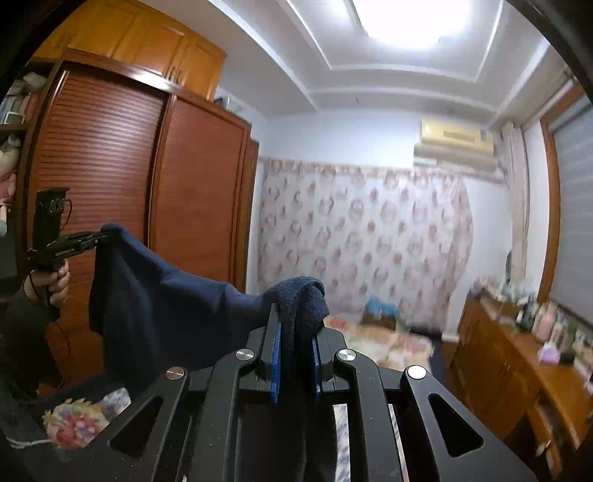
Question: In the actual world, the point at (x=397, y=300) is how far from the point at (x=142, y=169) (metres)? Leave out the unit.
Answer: 2.25

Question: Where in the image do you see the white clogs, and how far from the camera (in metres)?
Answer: can't see any white clogs

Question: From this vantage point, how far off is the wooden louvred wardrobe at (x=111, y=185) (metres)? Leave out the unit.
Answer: 0.80

